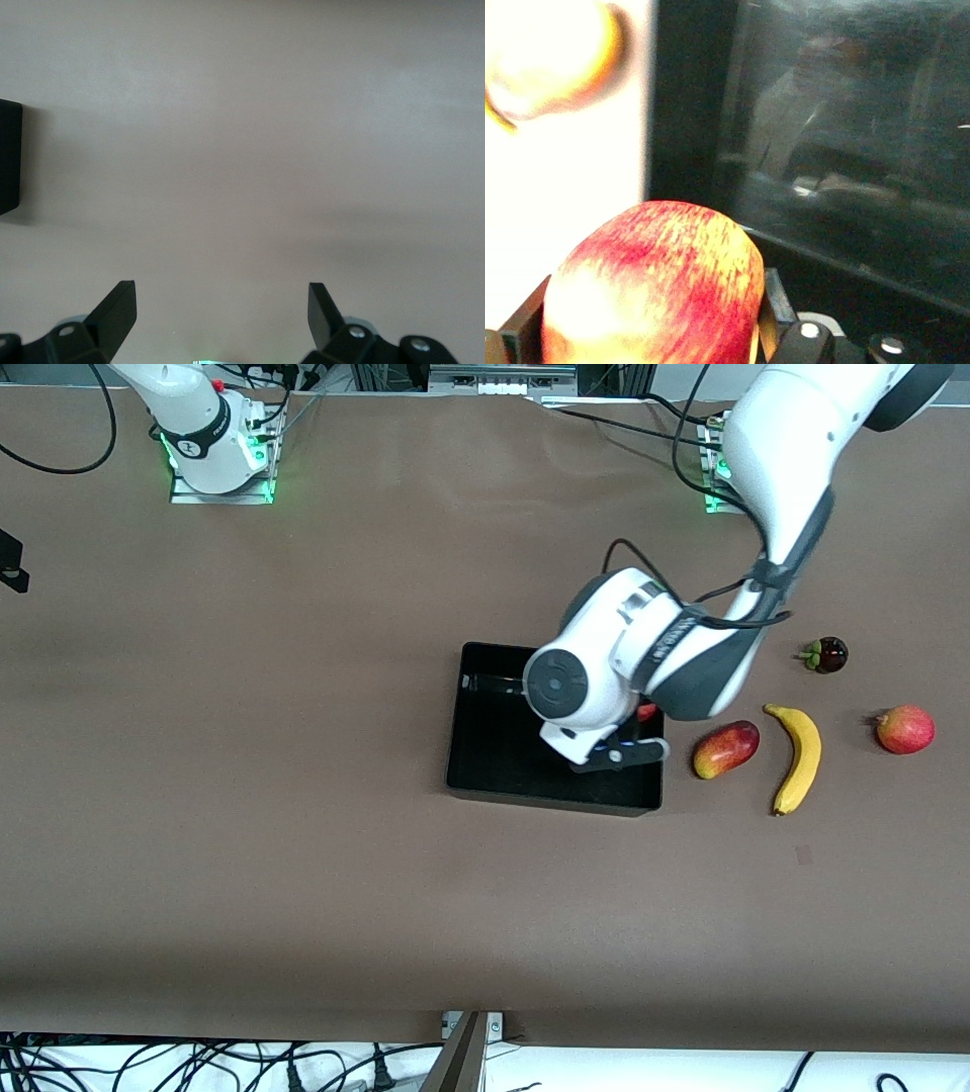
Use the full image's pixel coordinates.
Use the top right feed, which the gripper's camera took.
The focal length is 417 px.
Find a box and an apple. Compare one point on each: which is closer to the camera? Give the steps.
Box: pixel (856, 81), depth ≈ 23.8 cm
Apple: pixel (663, 286), depth ≈ 11.3 cm
Compare the depths: 11.3 < 23.8
Answer: apple
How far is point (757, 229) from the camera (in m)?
0.31
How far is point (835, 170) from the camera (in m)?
0.26
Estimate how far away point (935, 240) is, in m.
0.25
